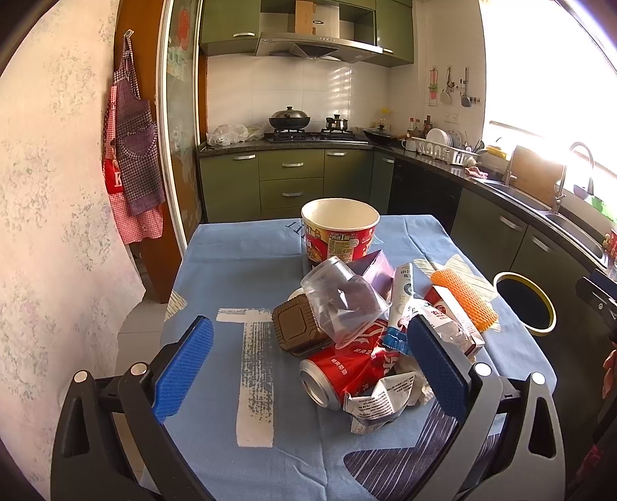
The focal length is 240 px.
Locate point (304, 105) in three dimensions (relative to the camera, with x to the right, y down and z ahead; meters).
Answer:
(-0.014, -1.299, 1.794)

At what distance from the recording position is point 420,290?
382 mm

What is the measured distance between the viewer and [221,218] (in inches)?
63.96

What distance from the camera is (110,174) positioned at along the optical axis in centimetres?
71.9

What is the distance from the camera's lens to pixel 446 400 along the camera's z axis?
0.063 meters

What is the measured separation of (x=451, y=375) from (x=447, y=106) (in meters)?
2.052

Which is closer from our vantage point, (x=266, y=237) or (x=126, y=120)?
(x=266, y=237)

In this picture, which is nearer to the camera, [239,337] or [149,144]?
[239,337]

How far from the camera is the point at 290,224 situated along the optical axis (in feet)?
1.741

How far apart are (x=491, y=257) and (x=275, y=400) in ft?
3.435

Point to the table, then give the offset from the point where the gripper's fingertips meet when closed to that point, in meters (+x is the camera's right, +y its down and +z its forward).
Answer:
[239, 251], offset (-0.133, -0.040, 0.332)

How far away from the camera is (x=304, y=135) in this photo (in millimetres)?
1668

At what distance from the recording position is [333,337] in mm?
229

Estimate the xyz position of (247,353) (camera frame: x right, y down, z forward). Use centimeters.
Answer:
(-7.4, 12.7, 27.6)

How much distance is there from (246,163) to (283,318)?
4.693 feet

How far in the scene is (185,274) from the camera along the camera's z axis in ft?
1.313

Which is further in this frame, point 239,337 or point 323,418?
point 239,337

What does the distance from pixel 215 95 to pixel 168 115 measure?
40.32 inches
